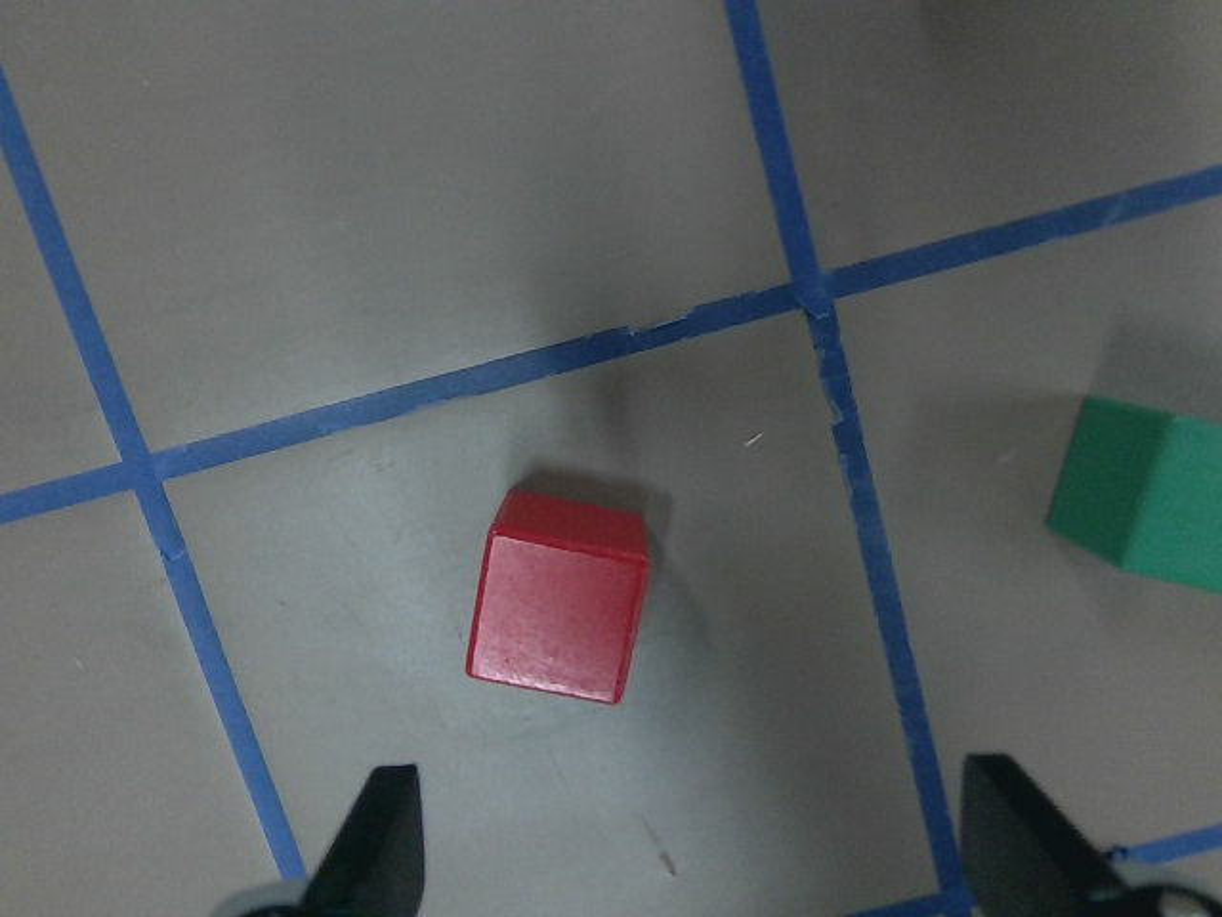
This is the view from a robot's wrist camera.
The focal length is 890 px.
Q: What width must the gripper clear to close on the red block?
A: 48 mm.
